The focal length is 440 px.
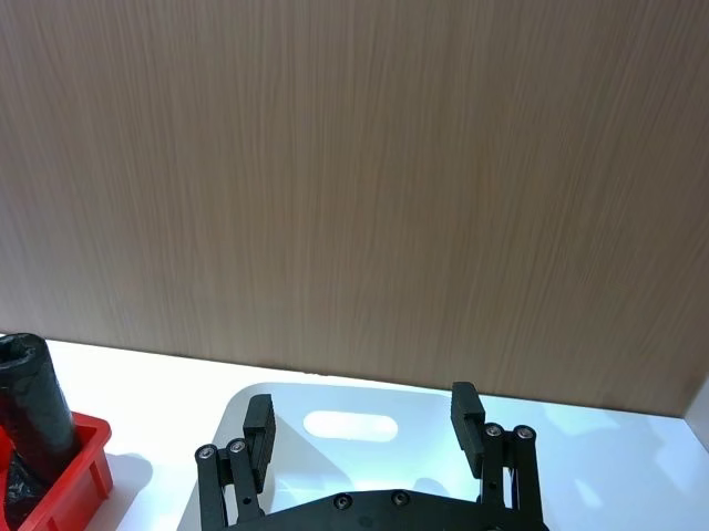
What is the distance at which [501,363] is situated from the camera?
499mm

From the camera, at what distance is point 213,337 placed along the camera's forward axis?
53.1 centimetres

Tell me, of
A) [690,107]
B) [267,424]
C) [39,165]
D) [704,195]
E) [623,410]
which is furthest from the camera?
[623,410]

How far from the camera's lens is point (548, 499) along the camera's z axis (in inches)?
16.19

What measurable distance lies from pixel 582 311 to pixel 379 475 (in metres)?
0.266

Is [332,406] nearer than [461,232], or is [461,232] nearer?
[332,406]

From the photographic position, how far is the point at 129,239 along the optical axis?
476 mm

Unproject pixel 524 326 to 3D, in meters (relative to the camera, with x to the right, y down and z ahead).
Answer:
(0.187, 0.066, 0.472)

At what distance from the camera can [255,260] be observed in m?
0.470

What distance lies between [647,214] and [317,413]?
349mm

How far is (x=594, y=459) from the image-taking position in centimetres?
45.1

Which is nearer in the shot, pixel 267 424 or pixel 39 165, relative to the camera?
pixel 267 424

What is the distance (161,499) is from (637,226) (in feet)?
1.646

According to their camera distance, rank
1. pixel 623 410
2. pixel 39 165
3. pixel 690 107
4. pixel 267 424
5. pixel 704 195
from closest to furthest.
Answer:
1. pixel 267 424
2. pixel 690 107
3. pixel 704 195
4. pixel 39 165
5. pixel 623 410

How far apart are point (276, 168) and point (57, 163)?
23.0 centimetres

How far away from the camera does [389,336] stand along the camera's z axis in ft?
1.639

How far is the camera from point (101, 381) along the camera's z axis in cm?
50.8

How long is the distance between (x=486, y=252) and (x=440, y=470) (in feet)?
0.682

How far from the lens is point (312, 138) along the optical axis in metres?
0.400

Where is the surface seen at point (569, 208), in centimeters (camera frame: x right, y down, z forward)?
(20.2, -5.4, 40.4)

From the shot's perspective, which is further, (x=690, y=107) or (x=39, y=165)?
(x=39, y=165)

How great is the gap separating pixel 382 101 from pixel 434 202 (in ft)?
0.346

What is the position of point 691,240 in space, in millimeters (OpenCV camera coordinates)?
(318, -24, 405)
